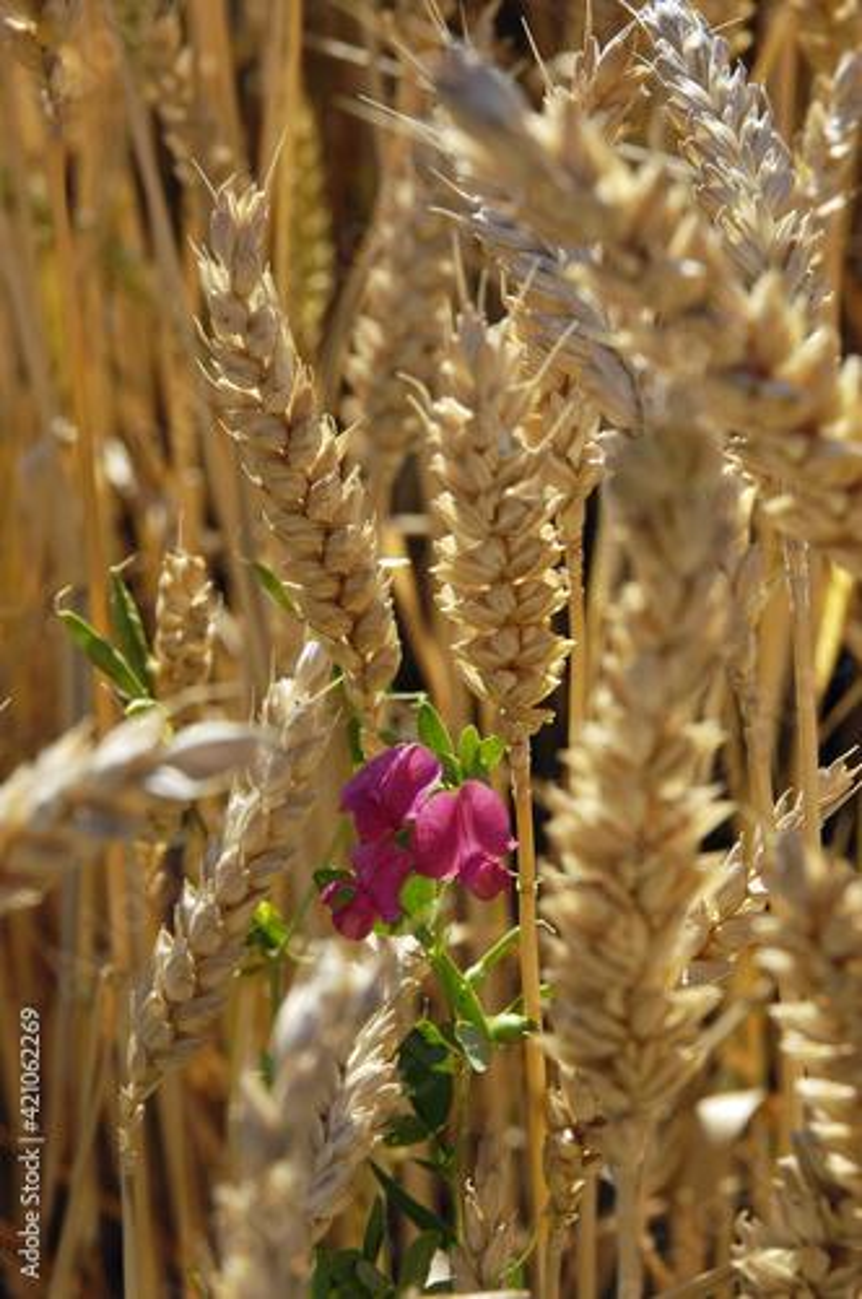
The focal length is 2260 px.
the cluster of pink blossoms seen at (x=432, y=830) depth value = 326 millimeters
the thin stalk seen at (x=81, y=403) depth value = 413 millimeters
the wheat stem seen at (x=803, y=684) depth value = 343 millimeters
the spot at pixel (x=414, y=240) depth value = 513 millimeters
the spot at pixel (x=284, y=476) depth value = 339 millimeters
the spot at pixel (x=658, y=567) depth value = 243 millimeters
